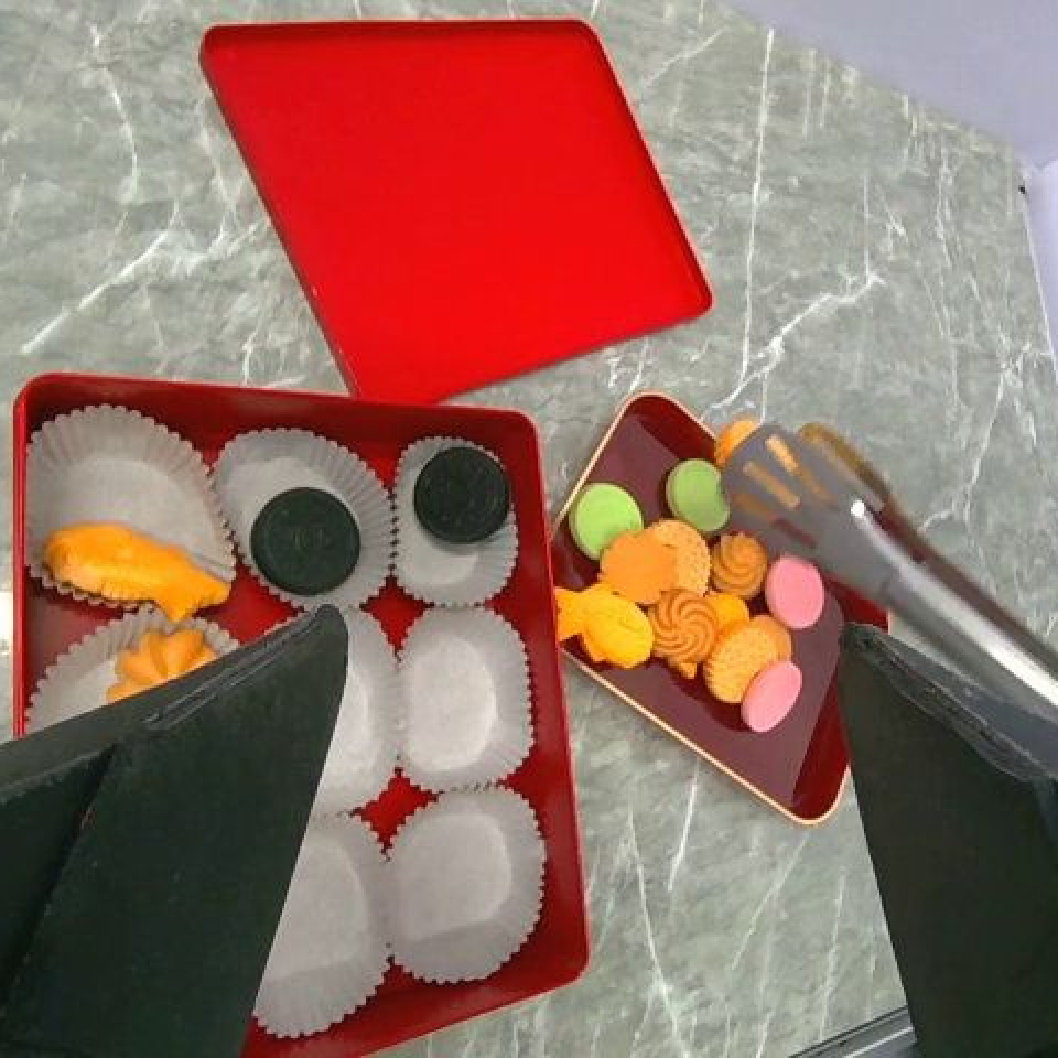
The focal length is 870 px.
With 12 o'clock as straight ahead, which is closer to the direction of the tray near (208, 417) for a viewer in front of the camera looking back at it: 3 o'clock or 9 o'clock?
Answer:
3 o'clock
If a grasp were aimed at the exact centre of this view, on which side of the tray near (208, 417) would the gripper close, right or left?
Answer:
right
